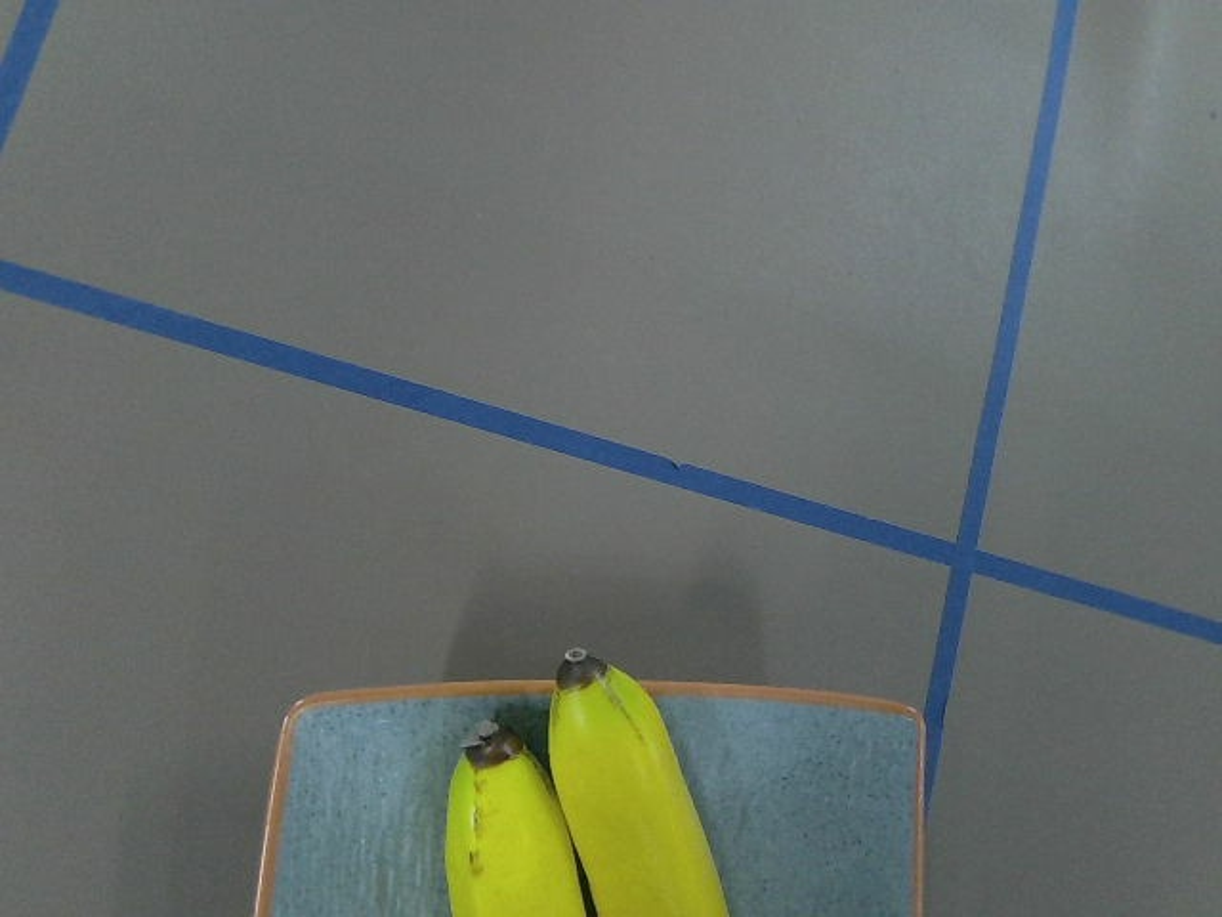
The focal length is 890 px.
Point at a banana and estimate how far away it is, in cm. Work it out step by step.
Pixel: (621, 788)
Edge pixels: (563, 812), (680, 772)
Size in pixels = sqrt((680 - 563)**2 + (812 - 772)**2) = 124 px
True size ~ 3.7 cm
Distance = focal length * true size / size in pixels = 890 * 3.7 / 124 = 26.6 cm
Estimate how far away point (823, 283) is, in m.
0.380
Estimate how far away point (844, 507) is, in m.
0.373
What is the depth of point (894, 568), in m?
0.376
